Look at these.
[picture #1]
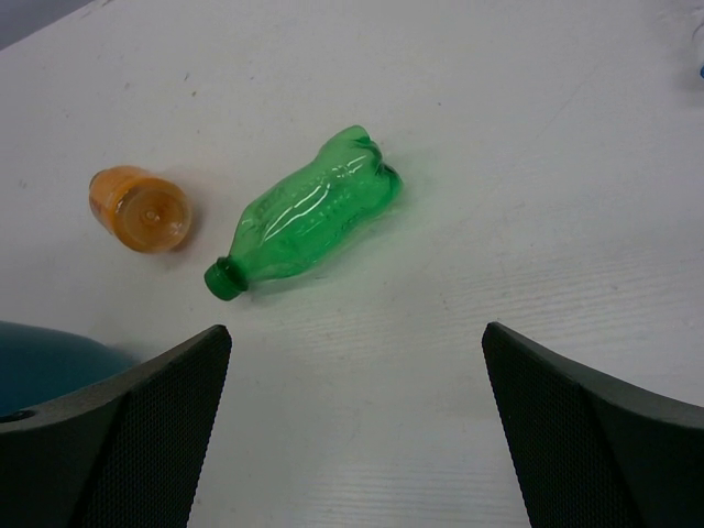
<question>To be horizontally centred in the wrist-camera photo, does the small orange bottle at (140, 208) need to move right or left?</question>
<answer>right</answer>
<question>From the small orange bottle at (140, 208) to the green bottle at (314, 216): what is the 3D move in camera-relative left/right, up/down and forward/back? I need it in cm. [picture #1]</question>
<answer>right by 14.2 cm / down by 1.2 cm / back by 4.5 cm</answer>
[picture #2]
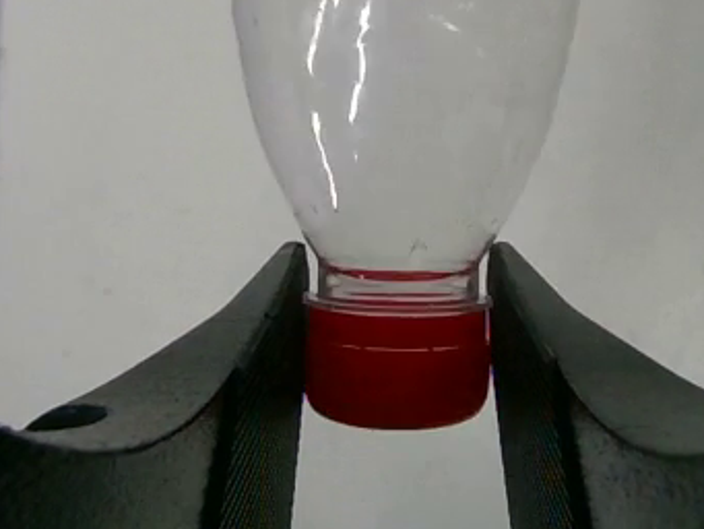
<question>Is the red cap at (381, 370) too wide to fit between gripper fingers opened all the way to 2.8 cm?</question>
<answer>no</answer>
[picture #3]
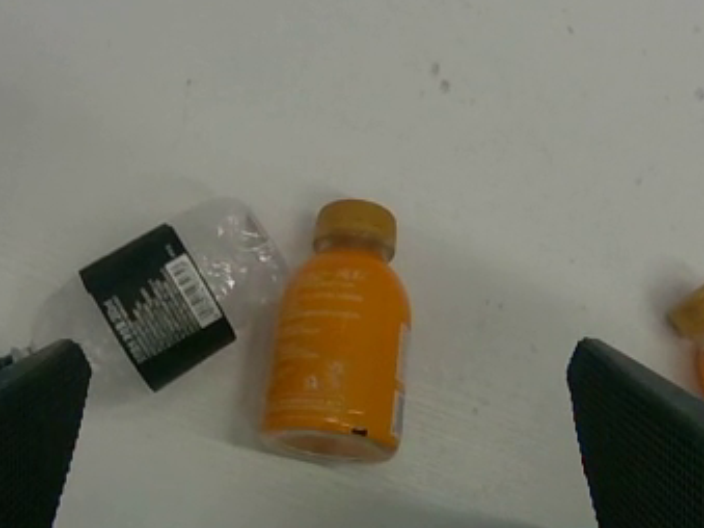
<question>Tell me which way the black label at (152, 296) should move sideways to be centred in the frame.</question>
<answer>right</answer>
